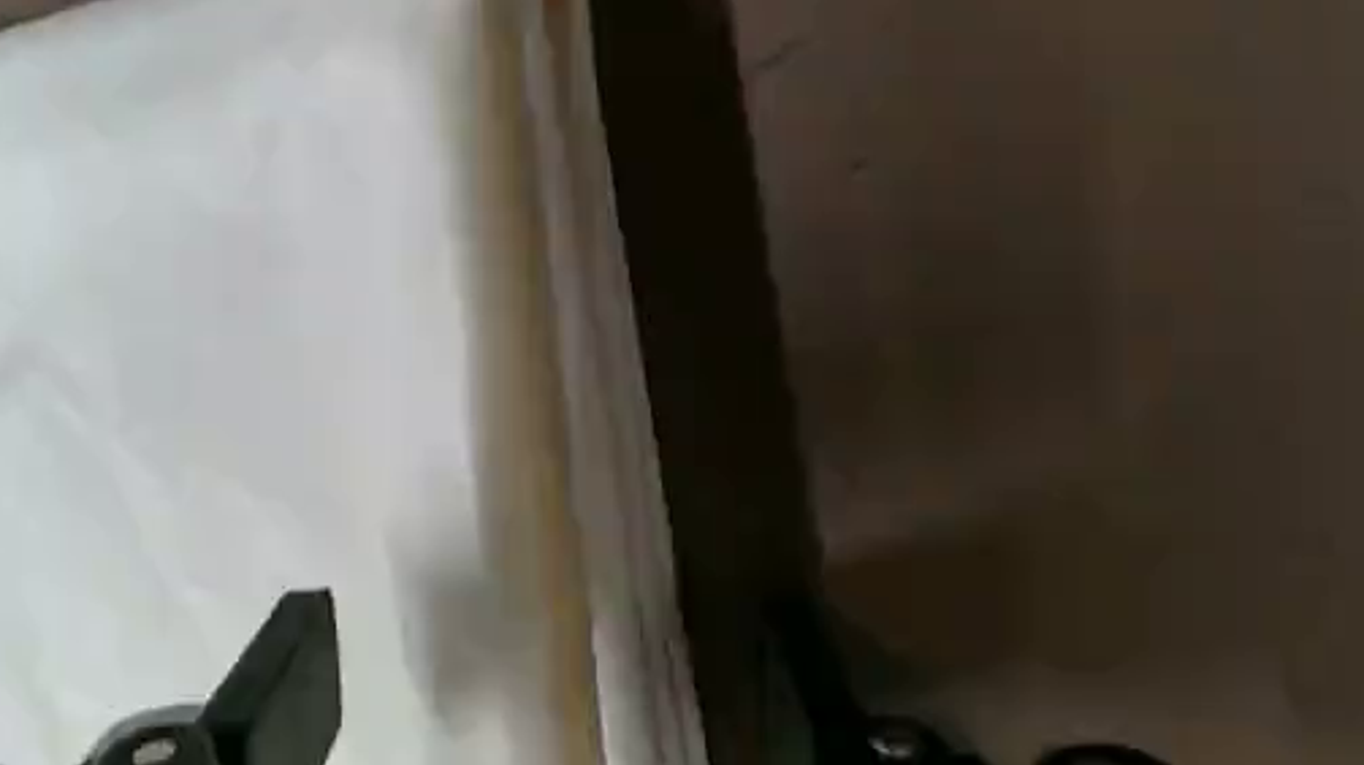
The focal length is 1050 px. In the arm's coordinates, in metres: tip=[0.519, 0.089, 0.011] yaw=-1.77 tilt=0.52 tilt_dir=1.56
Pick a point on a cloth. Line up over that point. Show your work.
Cloth: pixel (177, 302)
Where the gripper would land: (553, 622)
Error right in the picture ≈ -0.061 m
Error up in the picture ≈ 0.044 m
Picture right, in the arm's axes = (cos(yaw), sin(yaw)) = (cos(-1.77), sin(-1.77)) = (-0.198, -0.980)
Picture up, in the arm's axes = (-sin(yaw), cos(yaw)) = (0.980, -0.198)
Move = error right × picture right + error up × picture up = -0.061 × (-0.198, -0.980) + 0.044 × (0.980, -0.198) = (0.055, 0.051) m
Goal = tip + move = (0.519, 0.089) + (0.055, 0.051) = (0.574, 0.140) m
Distance to move = √(0.055² + 0.051²) = 0.075 m
Lined up before moving (within 0.02 m)? 0.075 ≥ 0.02, so no
